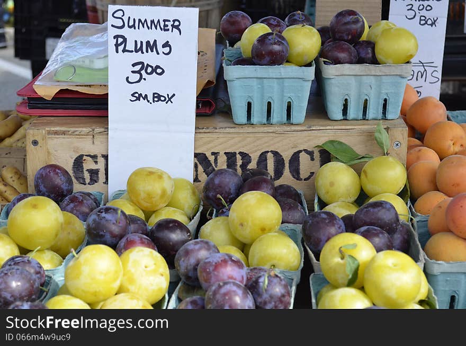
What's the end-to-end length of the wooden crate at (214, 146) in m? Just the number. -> 0.441
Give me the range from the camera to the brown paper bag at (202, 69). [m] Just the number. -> 1.136
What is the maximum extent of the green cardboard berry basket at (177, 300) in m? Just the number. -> 0.117
